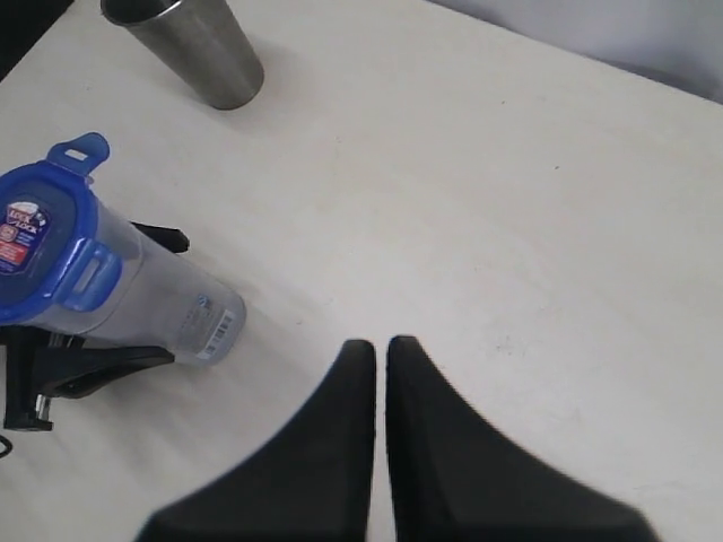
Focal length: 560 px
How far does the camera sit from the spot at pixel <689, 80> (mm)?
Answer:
399 mm
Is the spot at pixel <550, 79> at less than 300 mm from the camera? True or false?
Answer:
false
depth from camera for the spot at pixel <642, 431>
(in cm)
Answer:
32.5 cm
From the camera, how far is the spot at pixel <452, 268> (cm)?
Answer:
39.8 cm
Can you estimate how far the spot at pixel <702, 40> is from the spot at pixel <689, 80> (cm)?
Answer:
4.0 cm
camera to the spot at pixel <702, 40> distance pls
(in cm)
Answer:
36.4 cm
